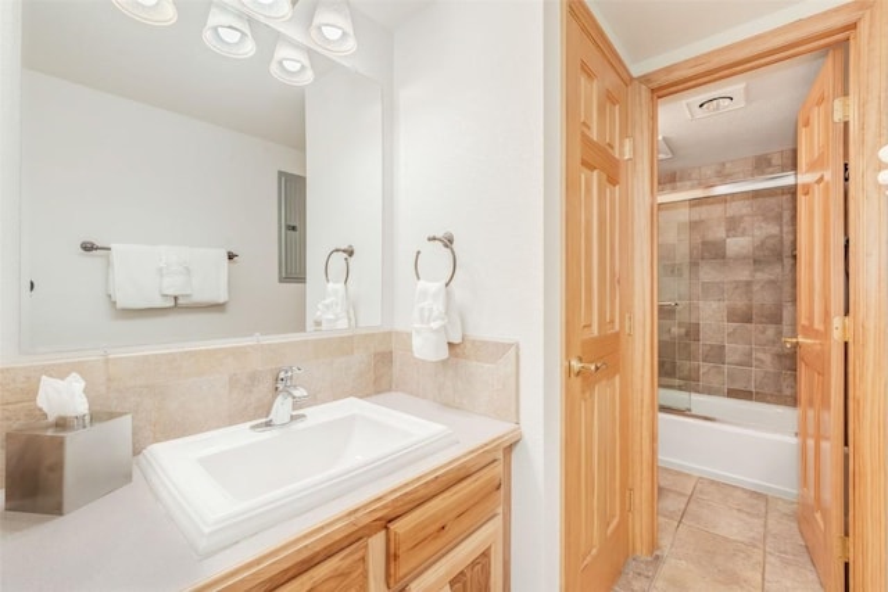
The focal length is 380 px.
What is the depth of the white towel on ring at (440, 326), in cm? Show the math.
Edge pixels: (440, 281), (435, 362)
Physical size ≈ 26.9 cm
Size in the image = √((440 - 435)² + (362 - 281)²) = 81 px
Depth = focal length · physical size / size in the image = 380 · 26.9 / 81 = 126.2 cm
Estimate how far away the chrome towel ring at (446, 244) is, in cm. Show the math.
Edge pixels: (445, 232), (445, 286)
Physical size ≈ 18.8 cm
Size in the image = 286 - 232 = 54 px
Depth = focal length · physical size / size in the image = 380 · 18.8 / 54 = 132.3 cm
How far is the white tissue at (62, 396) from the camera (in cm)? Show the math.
Edge pixels: (36, 398), (87, 398)
Physical size ≈ 9.8 cm
Size in the image = 87 - 36 = 51 px
Depth = focal length · physical size / size in the image = 380 · 9.8 / 51 = 73.0 cm
